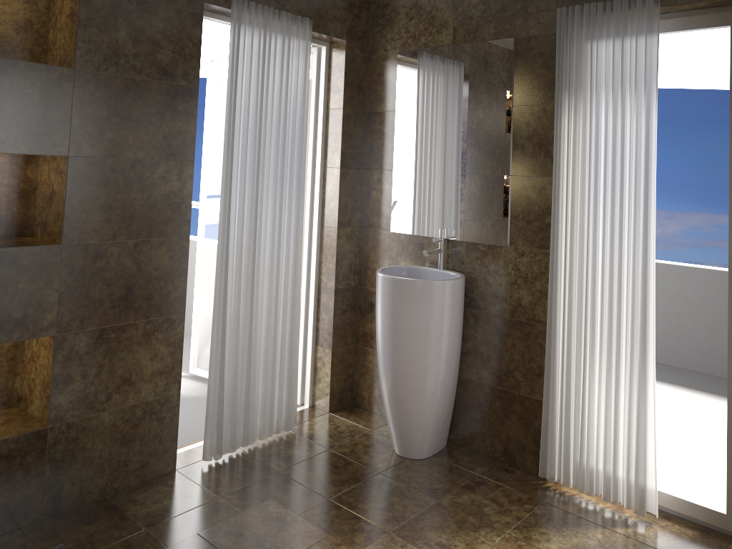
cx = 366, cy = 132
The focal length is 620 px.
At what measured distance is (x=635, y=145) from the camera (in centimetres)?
273

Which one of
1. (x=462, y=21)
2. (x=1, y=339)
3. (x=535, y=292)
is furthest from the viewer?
(x=462, y=21)

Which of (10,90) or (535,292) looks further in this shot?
(535,292)

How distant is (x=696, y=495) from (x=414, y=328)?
59.4 inches

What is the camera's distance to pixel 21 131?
7.79 feet

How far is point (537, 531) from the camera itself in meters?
2.49

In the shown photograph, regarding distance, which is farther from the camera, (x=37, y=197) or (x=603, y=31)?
(x=603, y=31)

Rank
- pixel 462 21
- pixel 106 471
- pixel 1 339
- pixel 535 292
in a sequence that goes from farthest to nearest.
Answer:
pixel 462 21
pixel 535 292
pixel 106 471
pixel 1 339

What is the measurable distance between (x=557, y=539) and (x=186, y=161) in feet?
7.30

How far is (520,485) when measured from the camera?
2853 mm

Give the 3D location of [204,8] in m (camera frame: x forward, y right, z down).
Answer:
(3.12, -0.81, -0.62)

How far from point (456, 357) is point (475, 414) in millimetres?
366

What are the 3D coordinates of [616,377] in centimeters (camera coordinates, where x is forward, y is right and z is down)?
(270, 110, 107)

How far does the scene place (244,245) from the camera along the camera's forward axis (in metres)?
3.11

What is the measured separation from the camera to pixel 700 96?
53.6 ft

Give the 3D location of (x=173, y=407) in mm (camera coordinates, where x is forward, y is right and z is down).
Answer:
(2849, -888, 1267)

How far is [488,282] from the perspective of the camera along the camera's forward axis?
10.5 feet

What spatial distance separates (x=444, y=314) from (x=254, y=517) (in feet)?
3.94

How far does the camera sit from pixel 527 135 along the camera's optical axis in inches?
123

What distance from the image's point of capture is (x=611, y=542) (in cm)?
244

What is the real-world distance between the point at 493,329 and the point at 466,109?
115 cm

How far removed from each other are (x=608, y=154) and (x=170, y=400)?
2.31 metres

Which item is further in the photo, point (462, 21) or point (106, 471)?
point (462, 21)
